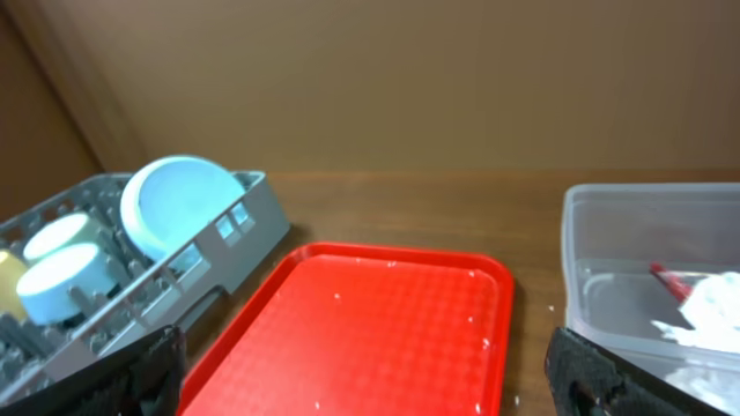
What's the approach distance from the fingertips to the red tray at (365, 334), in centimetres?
23.3 cm in the pointing direction.
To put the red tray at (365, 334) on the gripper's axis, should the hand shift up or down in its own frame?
Shift down.
